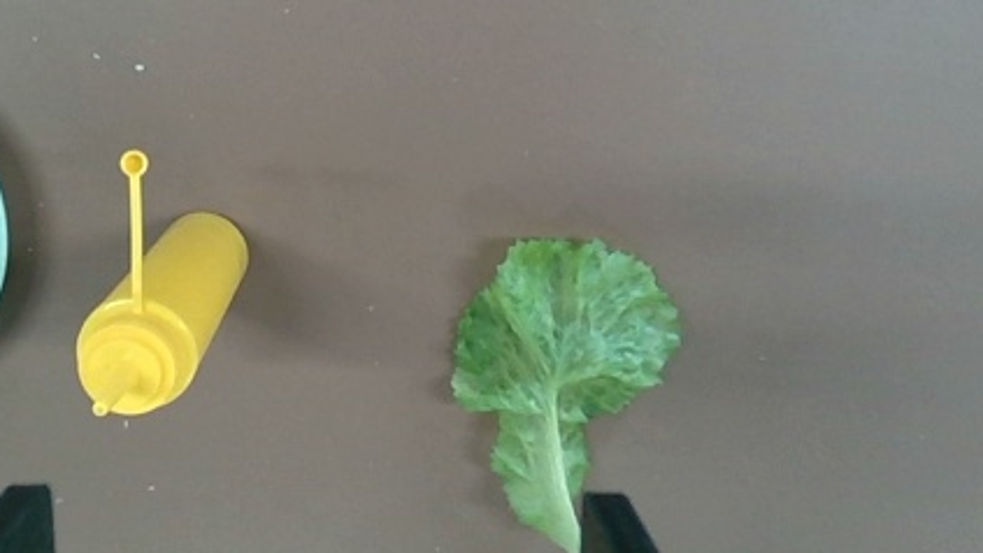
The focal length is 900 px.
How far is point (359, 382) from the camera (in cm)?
50.5
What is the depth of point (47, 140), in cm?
47.5
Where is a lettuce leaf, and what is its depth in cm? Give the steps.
Location: (568, 338)
Opposite edges: (501, 474), (609, 250)
Span in pixels = sqrt((609 - 501)^2 + (474 - 250)^2) = 249 px
Real span: about 13.7 cm
Distance = focal length * real span / span in pixels = 900 * 13.7 / 249 = 49.5 cm
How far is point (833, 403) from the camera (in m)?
0.51
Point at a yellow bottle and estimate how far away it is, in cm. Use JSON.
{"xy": [142, 342], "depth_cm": 34.0}
